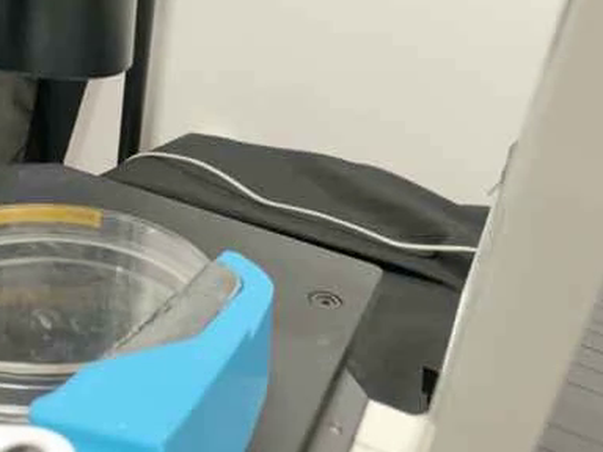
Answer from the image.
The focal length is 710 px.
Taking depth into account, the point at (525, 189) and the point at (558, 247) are 1.2 cm apart.
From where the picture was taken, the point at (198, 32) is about 79.9 cm away.
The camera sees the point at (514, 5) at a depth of 70.0 cm.
